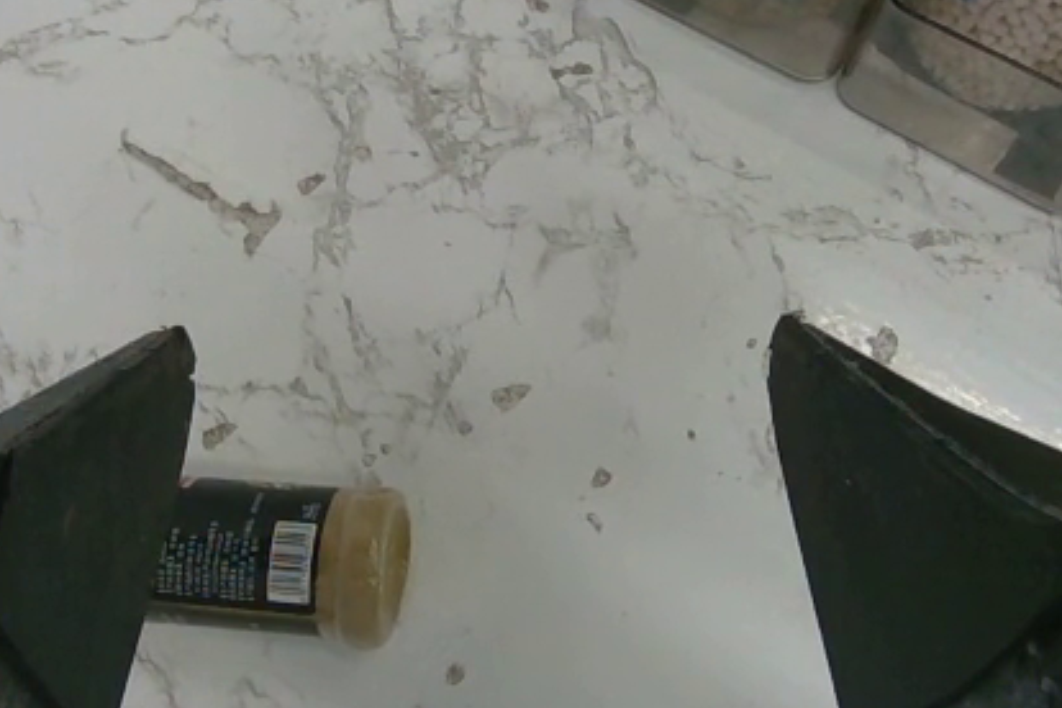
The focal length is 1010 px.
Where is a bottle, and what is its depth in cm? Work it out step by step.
Location: (255, 555)
Endpoints: (273, 627), (295, 488)
Apparent size = √((295 − 273)² + (627 − 488)²) = 141 px
Physical size ≈ 3.3 cm
Distance from the camera = focal length × physical size ÷ apparent size = 1010 × 3.3 ÷ 141 = 23.6 cm
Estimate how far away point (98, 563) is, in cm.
11.3
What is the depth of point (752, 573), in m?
0.263
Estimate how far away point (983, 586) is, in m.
0.085
